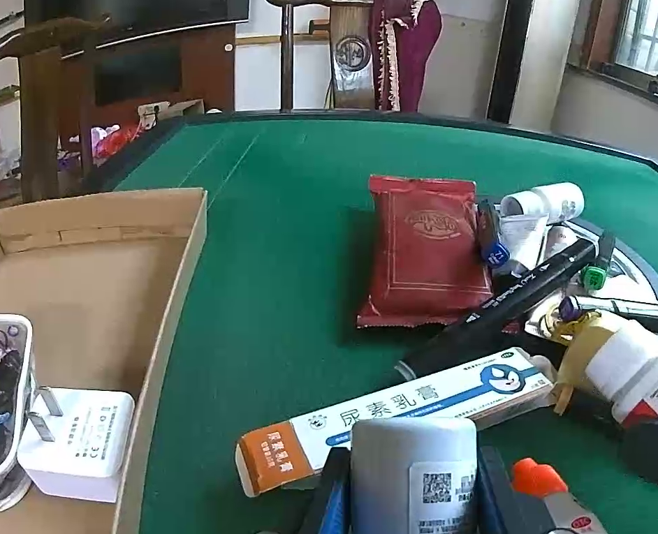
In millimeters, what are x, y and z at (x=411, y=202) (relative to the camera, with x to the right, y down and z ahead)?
(58, -47, 304)

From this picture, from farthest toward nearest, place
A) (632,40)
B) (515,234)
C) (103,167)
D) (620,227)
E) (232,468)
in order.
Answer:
(632,40), (103,167), (620,227), (515,234), (232,468)

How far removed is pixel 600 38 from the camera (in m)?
1.564

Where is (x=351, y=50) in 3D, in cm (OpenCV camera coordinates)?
(3.5, -60.6, 109.1)

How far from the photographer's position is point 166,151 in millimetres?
522

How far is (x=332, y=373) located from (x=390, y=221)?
11.9 centimetres

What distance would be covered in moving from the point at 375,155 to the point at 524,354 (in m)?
0.349

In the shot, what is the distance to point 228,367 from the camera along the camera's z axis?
209 millimetres

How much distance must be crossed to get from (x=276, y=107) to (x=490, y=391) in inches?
88.10

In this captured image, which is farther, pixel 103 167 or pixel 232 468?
pixel 103 167

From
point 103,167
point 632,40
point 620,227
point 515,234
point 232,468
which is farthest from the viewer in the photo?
point 632,40

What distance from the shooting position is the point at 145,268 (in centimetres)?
27.2

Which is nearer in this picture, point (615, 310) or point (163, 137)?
point (615, 310)

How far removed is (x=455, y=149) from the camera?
1.740 ft

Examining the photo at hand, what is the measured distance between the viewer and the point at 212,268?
0.285 m

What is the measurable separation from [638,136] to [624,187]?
1.305 metres

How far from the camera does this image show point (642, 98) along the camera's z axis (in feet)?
4.395

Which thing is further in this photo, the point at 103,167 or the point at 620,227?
the point at 103,167

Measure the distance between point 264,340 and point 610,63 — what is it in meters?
2.202

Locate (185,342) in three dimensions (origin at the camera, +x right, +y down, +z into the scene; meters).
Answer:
(-0.079, 0.038, 0.223)

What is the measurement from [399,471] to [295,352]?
135 millimetres

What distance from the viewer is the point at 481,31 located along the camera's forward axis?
192.0 centimetres

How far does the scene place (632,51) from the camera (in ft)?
5.032
